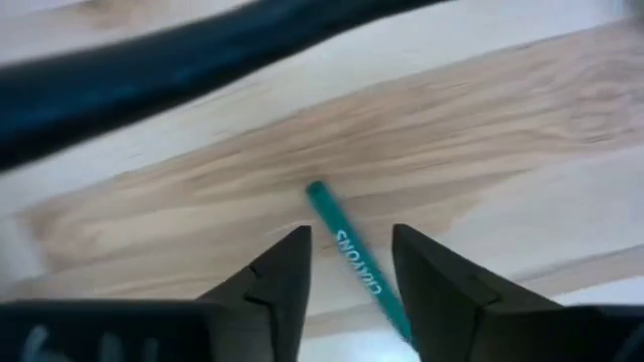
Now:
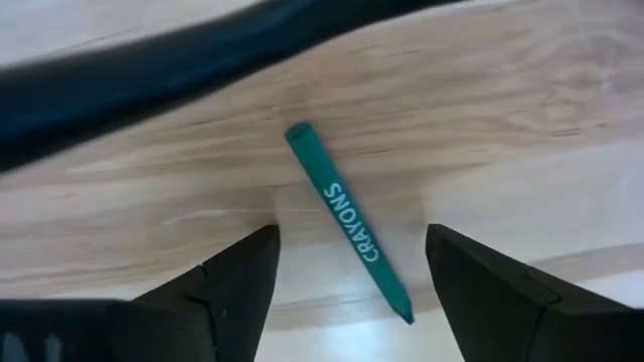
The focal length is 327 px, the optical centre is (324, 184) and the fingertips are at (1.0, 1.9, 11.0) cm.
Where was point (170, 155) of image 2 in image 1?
[266, 178]
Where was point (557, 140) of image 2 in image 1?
[592, 145]
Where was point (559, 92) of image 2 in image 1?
[585, 106]
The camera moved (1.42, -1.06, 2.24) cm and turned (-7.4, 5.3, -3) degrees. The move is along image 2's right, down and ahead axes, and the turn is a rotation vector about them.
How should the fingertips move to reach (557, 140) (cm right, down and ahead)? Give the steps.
Match in image 1: (592, 145)
Lens distortion: small
Without the rotation = (592, 145) rotated by (7.4, -5.3, 3) degrees = (552, 118)
Disparity in y = 118 − 140 = -22 px
Pixels from centre = 118 − 184 = -66 px
Depth = (focal length × move down − pixels from centre × move ahead) ÷ disparity = (327 × (-1.06) − (-66) × 2.24) ÷ (-22) = (-346.62 − (-147.84)) ÷ (-22) = -198.78 ÷ (-22) = 9.0 cm
Right of the camera ≈ 6.6 cm
Down from the camera ≈ -1.2 cm
From the fingertips = (right, down, depth) − fingertips = (6.6, -1.2, 9.0) − (1.0, 1.9, 11.0) = (5.6, -3.1, -2.0) cm
Would closing now pinch that exact spot? no
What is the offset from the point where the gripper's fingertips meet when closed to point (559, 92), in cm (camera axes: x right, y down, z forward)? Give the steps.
Match in image 1: (585, 106)
Lens distortion: small
Without the rotation = (585, 106) rotated by (7.4, -5.3, 3) degrees = (551, 79)
Disparity in y = 79 − 92 = -13 px
Pixels from centre = 79 − 184 = -105 px
Depth = (focal length × move down − pixels from centre × move ahead) ÷ disparity = (327 × (-1.06) − (-105) × 2.24) ÷ (-13) = (-346.62 − (-235.2)) ÷ (-13) = -111.42 ÷ (-13) = 8.6 cm
Right of the camera = (x − centre x) × depth ÷ focal length = (559 − 324) × 8.6 ÷ 327 = 6.2 cm
Down from the camera = (y − centre y) × depth ÷ focal length = (92 − 184) × 8.6 ÷ 327 = -2.4 cm
From the fingertips = (right, down, depth) − fingertips = (6.2, -2.4, 8.6) − (1.0, 1.9, 11.0) = (5.2, -4.3, -2.4) cm
Would closing now pinch that exact spot? no
